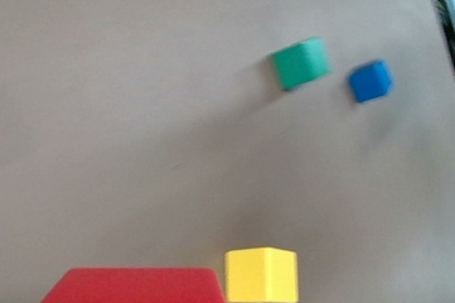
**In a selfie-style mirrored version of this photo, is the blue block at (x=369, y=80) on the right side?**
No.

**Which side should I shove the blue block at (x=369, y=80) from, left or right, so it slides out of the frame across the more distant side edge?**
Right.

